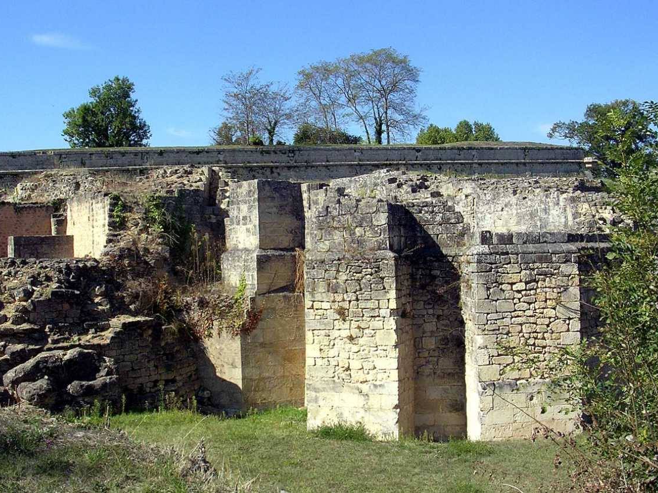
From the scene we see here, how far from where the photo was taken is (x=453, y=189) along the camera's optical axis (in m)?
15.2

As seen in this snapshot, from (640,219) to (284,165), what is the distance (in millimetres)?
21146

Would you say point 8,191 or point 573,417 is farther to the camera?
point 8,191

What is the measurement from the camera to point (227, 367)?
38.2 ft

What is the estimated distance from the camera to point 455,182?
15.6 meters

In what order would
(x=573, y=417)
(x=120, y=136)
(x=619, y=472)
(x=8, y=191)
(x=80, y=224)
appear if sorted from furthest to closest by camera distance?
(x=120, y=136)
(x=8, y=191)
(x=80, y=224)
(x=573, y=417)
(x=619, y=472)

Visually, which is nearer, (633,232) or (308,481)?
(633,232)

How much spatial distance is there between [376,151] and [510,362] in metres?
19.0

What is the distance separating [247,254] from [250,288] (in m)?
0.57

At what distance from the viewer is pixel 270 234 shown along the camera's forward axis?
1183cm

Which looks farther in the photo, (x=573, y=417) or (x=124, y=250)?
(x=124, y=250)

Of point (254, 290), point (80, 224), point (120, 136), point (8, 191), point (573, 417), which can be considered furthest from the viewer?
point (120, 136)

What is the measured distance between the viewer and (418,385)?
9.98m

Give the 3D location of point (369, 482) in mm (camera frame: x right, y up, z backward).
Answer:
(429, -2533, -7724)

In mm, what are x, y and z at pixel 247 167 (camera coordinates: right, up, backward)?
(-2911, 2838, -25844)

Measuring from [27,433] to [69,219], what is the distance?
835 cm

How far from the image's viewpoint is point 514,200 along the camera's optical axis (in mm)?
13791

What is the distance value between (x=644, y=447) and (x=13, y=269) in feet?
31.4

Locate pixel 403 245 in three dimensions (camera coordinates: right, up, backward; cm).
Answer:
(103, 1, -994)

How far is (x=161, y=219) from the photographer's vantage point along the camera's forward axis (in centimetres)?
1280

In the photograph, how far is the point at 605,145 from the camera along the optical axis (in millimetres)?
5999

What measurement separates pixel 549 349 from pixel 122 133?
111 ft

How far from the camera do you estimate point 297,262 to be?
11854mm
